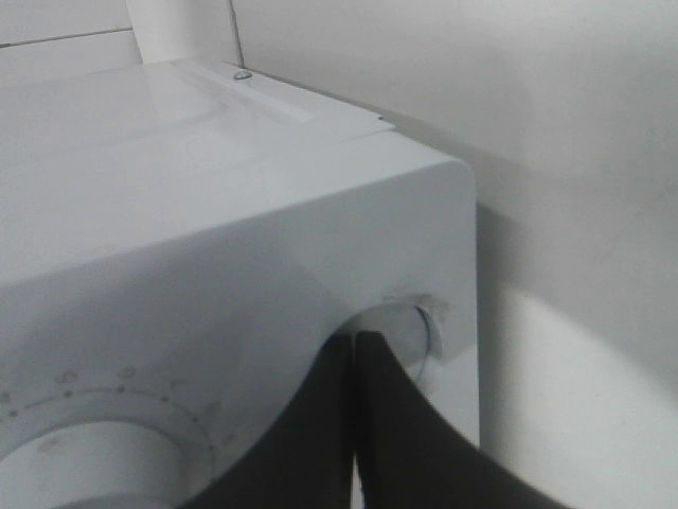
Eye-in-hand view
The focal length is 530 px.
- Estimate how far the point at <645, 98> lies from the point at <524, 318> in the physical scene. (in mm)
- 64 mm
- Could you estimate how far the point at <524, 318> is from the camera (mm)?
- 137 mm
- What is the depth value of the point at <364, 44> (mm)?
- 184 mm
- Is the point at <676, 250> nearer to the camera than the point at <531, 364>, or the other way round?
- the point at <676, 250>
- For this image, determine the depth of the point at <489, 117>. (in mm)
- 132 mm
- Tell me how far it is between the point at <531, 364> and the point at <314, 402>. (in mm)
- 76 mm
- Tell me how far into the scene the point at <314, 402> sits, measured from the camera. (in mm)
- 87 mm
